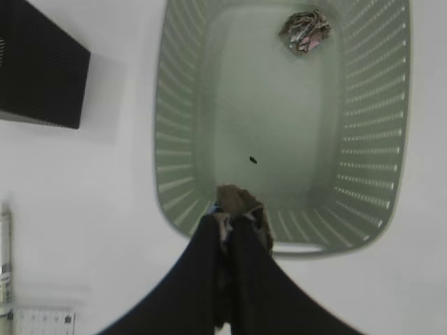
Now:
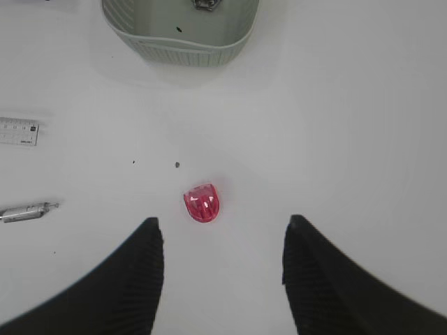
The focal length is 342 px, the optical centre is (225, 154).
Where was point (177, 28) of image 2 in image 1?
[251, 157]
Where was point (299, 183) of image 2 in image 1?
out of view
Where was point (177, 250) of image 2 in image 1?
out of view
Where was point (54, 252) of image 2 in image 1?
out of view
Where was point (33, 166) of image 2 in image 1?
out of view
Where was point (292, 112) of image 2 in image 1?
[421, 271]
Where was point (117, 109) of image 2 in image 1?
hidden
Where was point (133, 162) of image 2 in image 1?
out of view
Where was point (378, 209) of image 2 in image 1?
out of view
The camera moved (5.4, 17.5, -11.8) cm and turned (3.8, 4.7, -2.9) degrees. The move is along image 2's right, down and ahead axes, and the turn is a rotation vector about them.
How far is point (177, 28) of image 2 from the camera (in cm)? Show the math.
Same point in image 1: (251, 157)
Lens distortion: small
Without the rotation = (251, 157) rotated by (-3.8, -4.7, 2.9) degrees = (222, 180)
Disparity in y = 180 - 28 = 152 px
Pixels from centre = 180 - 154 = 26 px
Depth = (focal length * move down - pixels from centre * move ahead) / disparity = (342 * 17.5 - 26 * (-11.8)) / 152 = (5985 - (-306.8)) / 152 = 6291.8 / 152 = 41.4 cm
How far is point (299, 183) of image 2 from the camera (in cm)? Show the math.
Same point in image 1: out of view, so can't triangulate
Estimated depth ~ 40.5 cm
